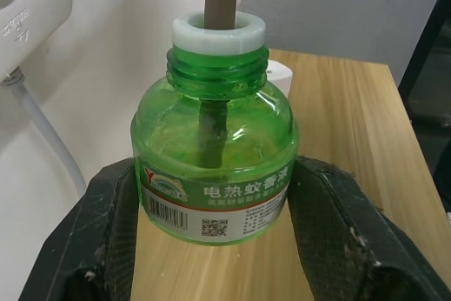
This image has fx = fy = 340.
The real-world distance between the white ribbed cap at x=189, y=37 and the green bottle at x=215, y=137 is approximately 2 centimeters.
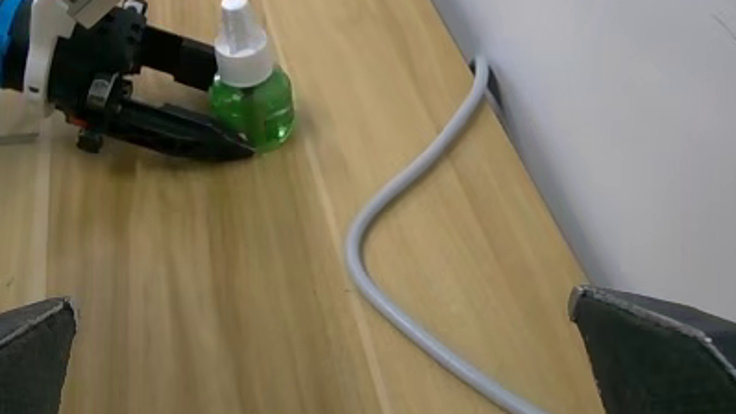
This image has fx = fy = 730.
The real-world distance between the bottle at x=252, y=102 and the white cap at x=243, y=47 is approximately 3 centimeters.
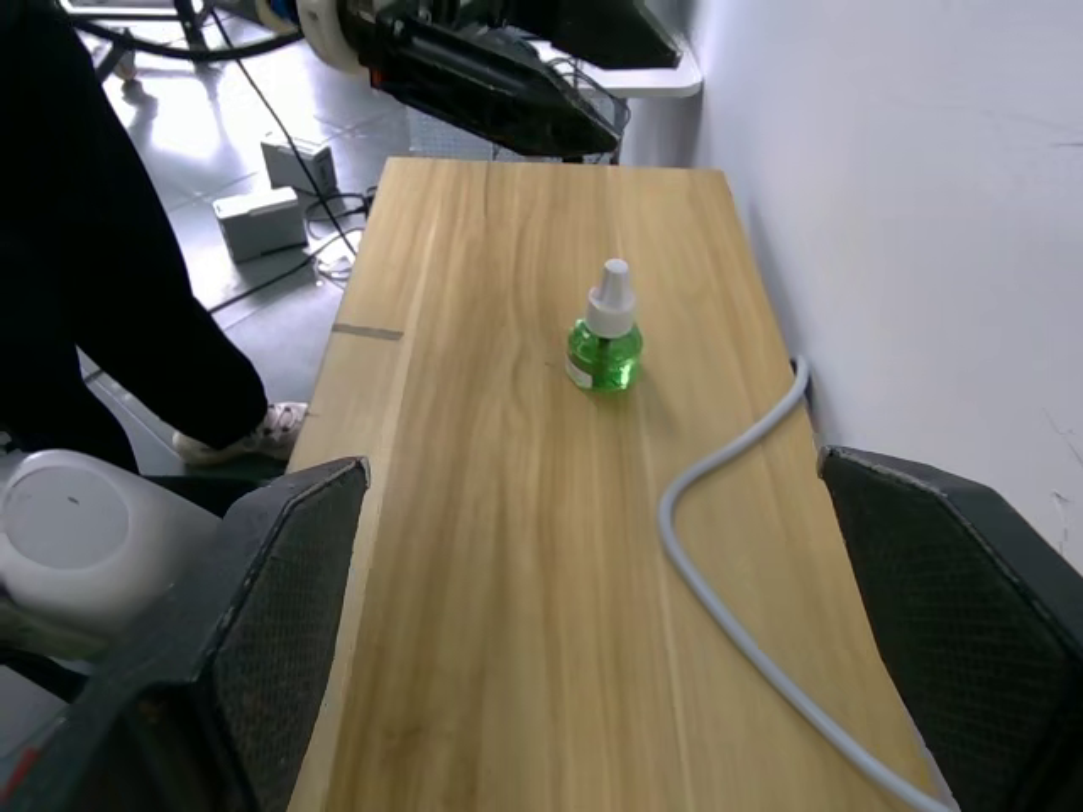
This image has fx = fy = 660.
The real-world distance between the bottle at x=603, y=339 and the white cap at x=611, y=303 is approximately 2 centimeters.
